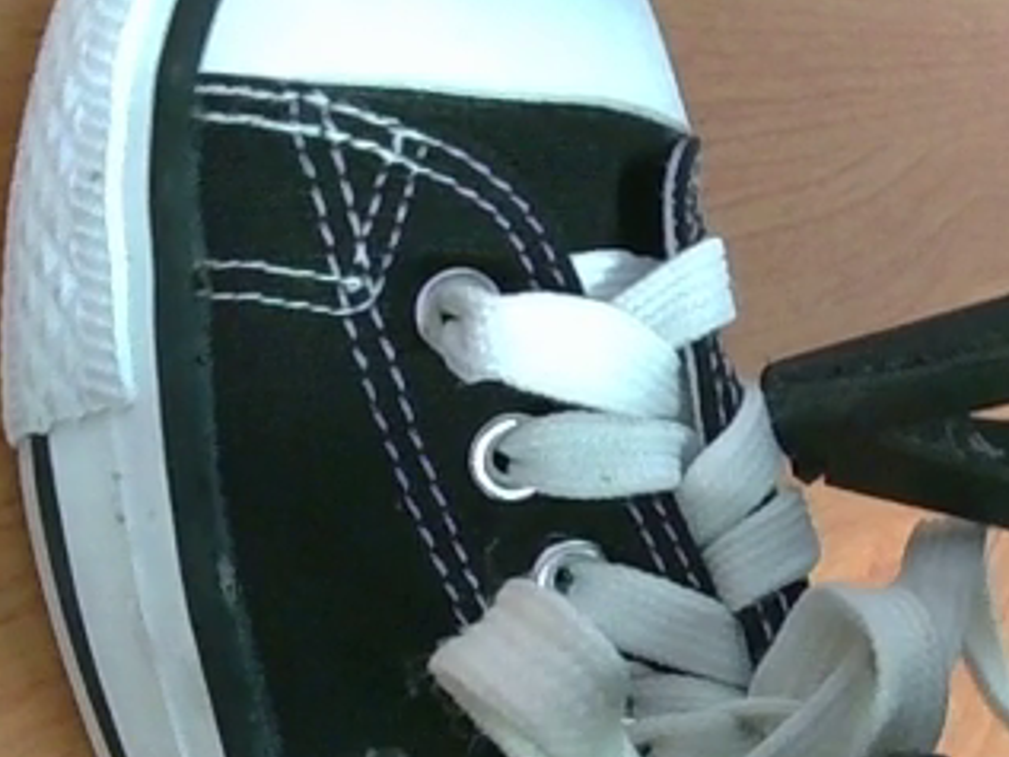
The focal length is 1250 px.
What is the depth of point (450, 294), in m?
0.131
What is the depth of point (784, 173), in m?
0.263
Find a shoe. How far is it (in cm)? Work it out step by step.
Pixel: (402, 459)
Edge pixels: (81, 709), (722, 348)
Apparent span = √((722 − 81)² + (709 − 348)²) = 736 px
Real span ≈ 7.8 cm
Depth = focal length × real span ÷ apparent span = 1250 × 7.8 ÷ 736 = 13.2 cm
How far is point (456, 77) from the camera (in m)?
0.137
